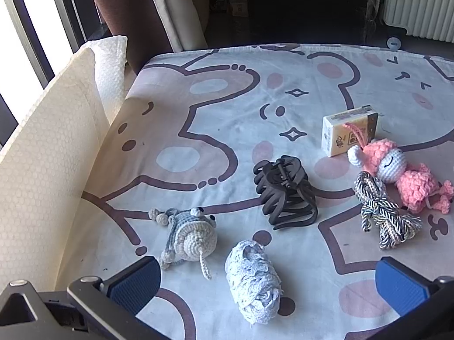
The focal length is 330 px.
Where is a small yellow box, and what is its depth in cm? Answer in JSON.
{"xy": [350, 129], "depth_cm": 41.0}
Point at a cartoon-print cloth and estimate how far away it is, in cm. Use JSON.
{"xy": [225, 110], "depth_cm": 50.7}
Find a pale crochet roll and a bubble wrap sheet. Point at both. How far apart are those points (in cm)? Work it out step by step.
Pale crochet roll: at (254, 282), depth ≈ 29.7 cm
Bubble wrap sheet: at (29, 171), depth ≈ 30.3 cm
Gap in the image plane ≈ 28.3 cm
Depth gap = 30.3 - 29.7 = 0.6 cm
Straight-line distance = sqrt(gap in the image plane^2 + depth gap^2) = sqrt(28.3^2 + 0.6^2) = 28.3 cm
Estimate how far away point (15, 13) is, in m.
0.341
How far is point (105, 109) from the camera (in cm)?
51.9
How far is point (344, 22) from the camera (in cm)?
85.3
